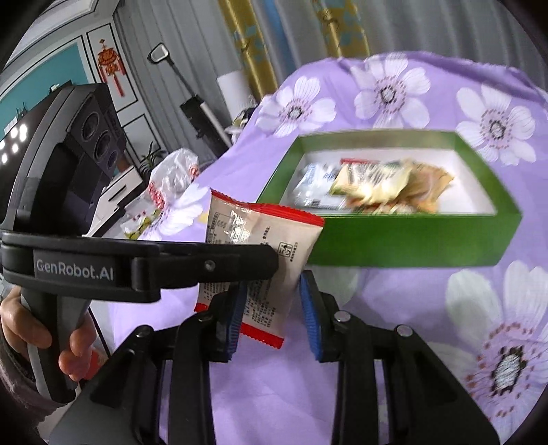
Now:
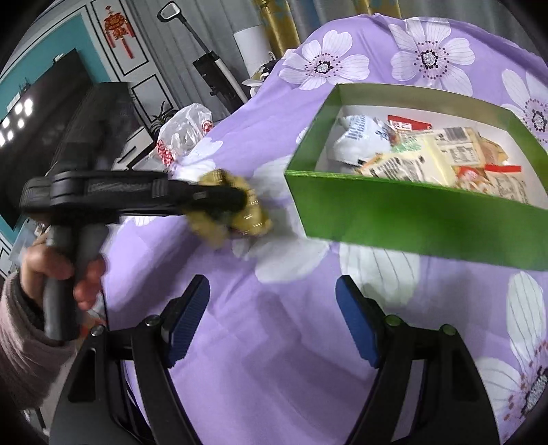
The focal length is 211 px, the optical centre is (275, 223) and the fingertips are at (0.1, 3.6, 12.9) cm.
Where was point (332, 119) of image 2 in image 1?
[294, 167]
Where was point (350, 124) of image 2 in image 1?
[305, 172]
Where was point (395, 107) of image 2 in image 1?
[350, 149]
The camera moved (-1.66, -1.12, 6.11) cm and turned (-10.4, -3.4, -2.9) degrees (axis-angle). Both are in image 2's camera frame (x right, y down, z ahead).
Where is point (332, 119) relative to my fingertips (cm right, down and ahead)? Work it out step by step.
Same point in image 1: (294, 167)
Lens distortion: too large to triangulate
Depth ≈ 20.8 cm
Right of the camera ≈ 6.3 cm
Down from the camera ≈ -11.6 cm
Offset = (right, down, depth) − fingertips = (6.3, -11.6, 20.8) − (0.1, 3.6, 12.9) = (6.2, -15.2, 7.9) cm
Between the fingers? no
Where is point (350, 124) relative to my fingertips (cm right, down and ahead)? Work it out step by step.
Same point in image 1: (305, 172)
Lens distortion: too large to triangulate
Depth ≈ 20.0 cm
Right of the camera ≈ 8.2 cm
Down from the camera ≈ -10.8 cm
Offset = (right, down, depth) − fingertips = (8.2, -10.8, 20.0) − (0.1, 3.6, 12.9) = (8.1, -14.4, 7.1) cm
Between the fingers? no
